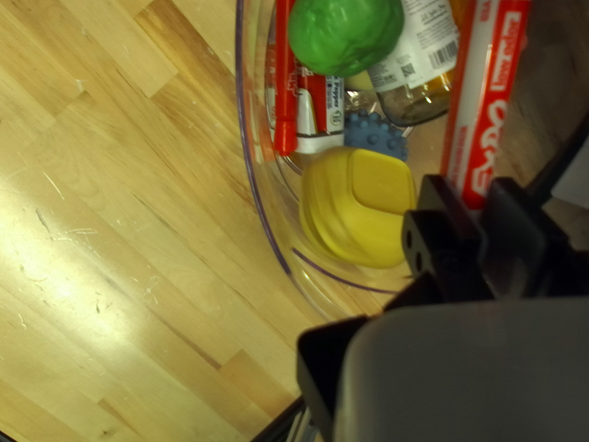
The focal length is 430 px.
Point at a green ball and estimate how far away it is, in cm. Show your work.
Position in the image: (343, 31)
Edge pixels: (288, 38), (397, 38)
Span in pixels = 397 - 288 = 109 px
Actual span ~ 6.7 cm
Depth = focal length * actual span / span in pixels = 430 * 6.7 / 109 = 26.4 cm
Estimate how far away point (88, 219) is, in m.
0.392
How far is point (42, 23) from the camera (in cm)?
34.8
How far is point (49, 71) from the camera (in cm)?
35.7
